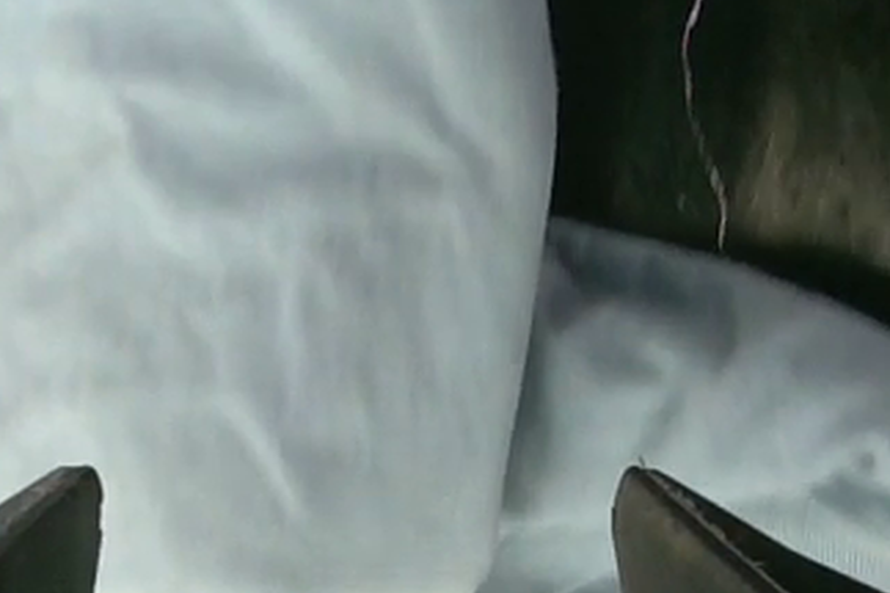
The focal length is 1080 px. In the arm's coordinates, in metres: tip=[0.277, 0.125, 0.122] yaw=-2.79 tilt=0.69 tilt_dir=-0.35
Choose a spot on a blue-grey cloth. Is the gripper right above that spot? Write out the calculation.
Blue-grey cloth: pixel (84, 26)
Spot straight below the gripper: (619, 262)
Error right in the picture ≈ -0.148 m
Error up in the picture ≈ 0.038 m
Picture right, in the arm's axes = (cos(yaw), sin(yaw)) = (cos(-2.79), sin(-2.79)) = (-0.939, -0.344)
Picture up, in the arm's axes = (-sin(yaw), cos(yaw)) = (0.344, -0.939)
Move = error right * picture right + error up * picture up = -0.148 * (-0.939, -0.344) + 0.038 * (0.344, -0.939) = (0.152, 0.015) m
New position = tip + move = (0.277, 0.125) + (0.152, 0.015) = (0.429, 0.140) m
Distance to move = sqrt(0.152^2 + 0.015^2) = 0.153 m
Lined up (within 0.02 m)? 0.153 >= 0.02, so no
